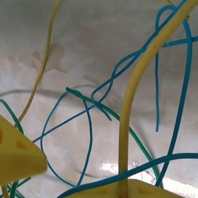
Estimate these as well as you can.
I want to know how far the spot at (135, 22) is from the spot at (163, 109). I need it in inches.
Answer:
2.7 inches
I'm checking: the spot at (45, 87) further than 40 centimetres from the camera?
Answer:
nope
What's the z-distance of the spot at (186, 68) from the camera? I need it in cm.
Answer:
15.9 centimetres
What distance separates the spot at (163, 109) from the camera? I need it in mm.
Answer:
171 millimetres
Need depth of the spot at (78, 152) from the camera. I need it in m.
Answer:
0.218 metres
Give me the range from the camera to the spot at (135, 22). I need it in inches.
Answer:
6.9 inches
